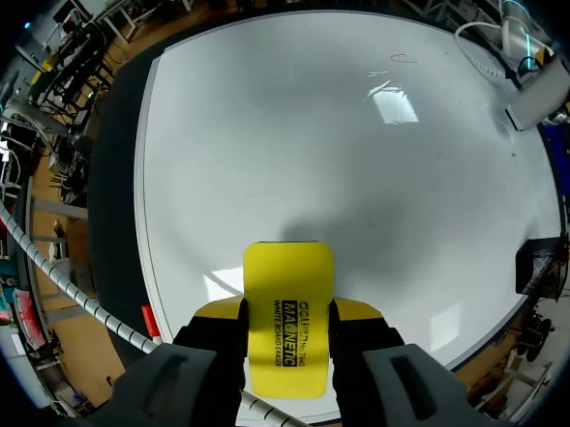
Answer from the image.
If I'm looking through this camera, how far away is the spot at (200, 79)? About 0.205 metres.
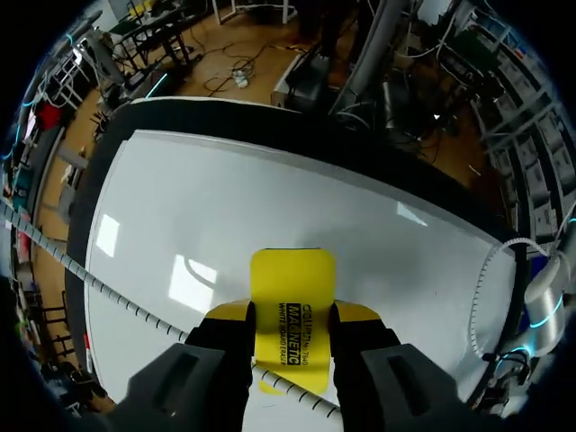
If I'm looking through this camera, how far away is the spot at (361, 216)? About 0.199 metres.
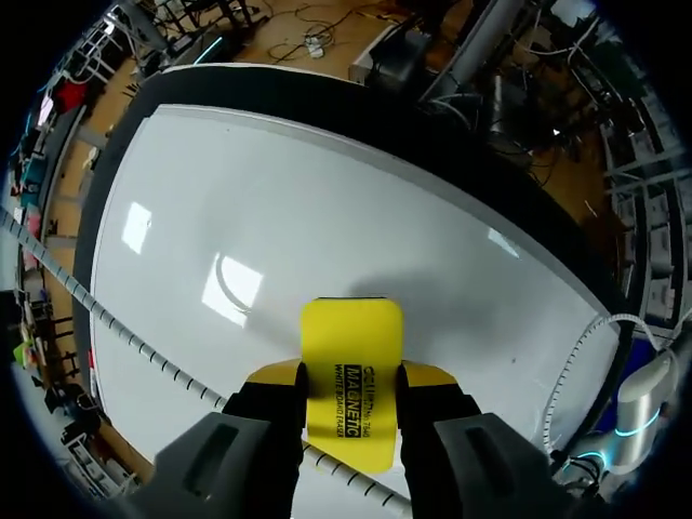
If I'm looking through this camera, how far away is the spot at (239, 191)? About 0.165 metres.
